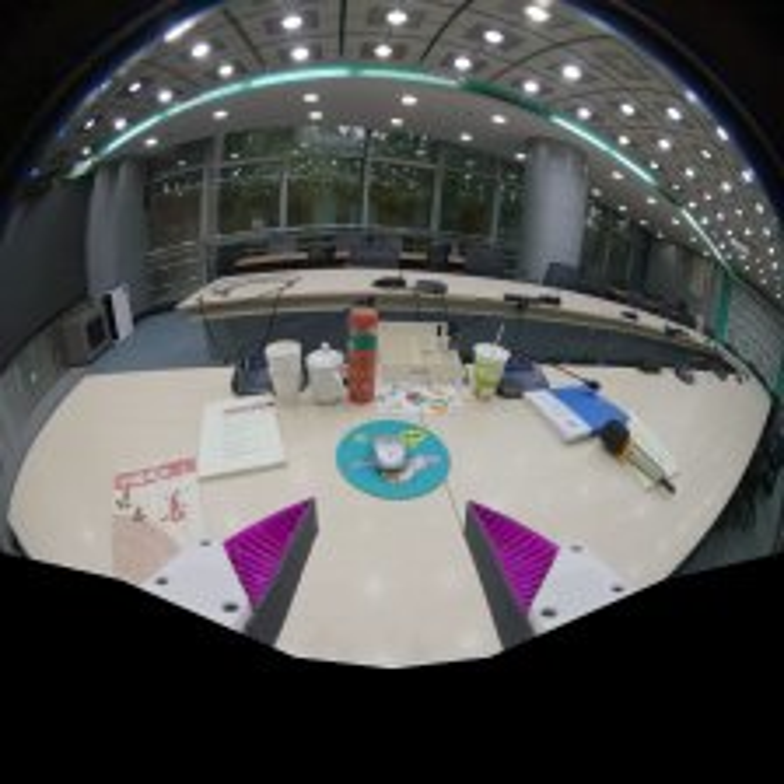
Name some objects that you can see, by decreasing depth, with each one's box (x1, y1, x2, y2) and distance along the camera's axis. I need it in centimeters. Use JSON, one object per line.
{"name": "beige box", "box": [378, 322, 462, 382], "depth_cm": 85.4}
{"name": "sticker sheet", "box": [378, 382, 462, 413], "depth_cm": 77.4}
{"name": "white paper cup", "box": [472, 343, 511, 399], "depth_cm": 70.8}
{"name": "red thermos bottle", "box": [346, 308, 378, 402], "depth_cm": 66.7}
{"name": "white ceramic mug", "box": [304, 343, 346, 402], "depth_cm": 66.3}
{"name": "white notebook", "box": [200, 396, 284, 480], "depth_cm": 58.1}
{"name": "round teal mouse pad", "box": [336, 420, 452, 500], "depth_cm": 57.7}
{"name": "black microphone", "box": [602, 420, 676, 494], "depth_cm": 57.2}
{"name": "computer mouse", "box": [374, 438, 406, 472], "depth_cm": 55.1}

